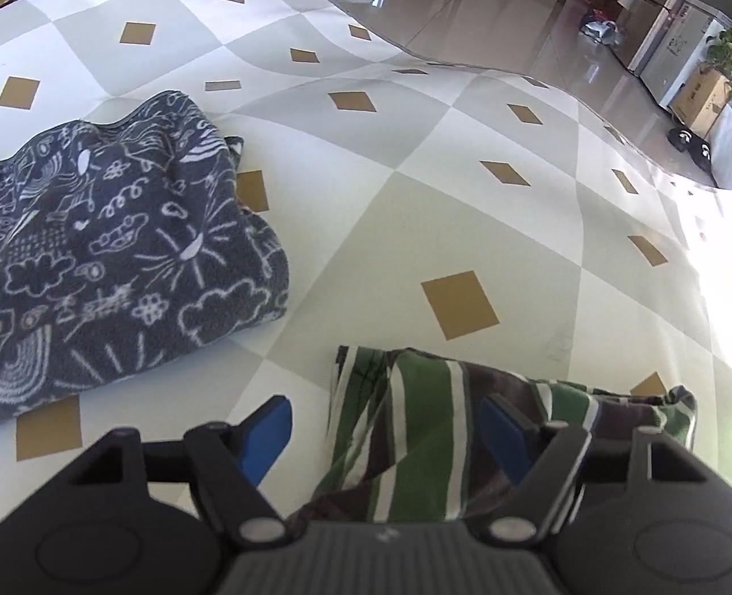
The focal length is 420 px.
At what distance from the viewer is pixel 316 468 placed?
7.59 inches

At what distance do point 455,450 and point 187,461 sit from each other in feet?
0.378

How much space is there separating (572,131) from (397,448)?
0.556 meters

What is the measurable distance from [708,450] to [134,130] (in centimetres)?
51.4

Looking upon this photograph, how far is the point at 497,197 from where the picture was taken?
0.350 metres

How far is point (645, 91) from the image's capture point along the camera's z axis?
1995 millimetres

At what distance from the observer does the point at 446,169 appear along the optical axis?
1.181 ft

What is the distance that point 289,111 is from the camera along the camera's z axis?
0.364m

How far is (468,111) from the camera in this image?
467mm

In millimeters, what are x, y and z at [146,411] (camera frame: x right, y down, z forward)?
(-111, 57, 187)

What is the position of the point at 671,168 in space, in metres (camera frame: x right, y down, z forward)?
(1.240, -0.538, 1.343)

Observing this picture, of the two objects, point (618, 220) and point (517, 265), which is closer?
point (517, 265)

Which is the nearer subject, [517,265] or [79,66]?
[517,265]

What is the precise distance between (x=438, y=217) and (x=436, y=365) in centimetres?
15.8

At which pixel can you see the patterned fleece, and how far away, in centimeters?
(82,278), 18.8 centimeters

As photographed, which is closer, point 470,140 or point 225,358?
point 225,358

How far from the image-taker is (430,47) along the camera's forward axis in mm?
1318

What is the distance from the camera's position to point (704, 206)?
0.588 metres
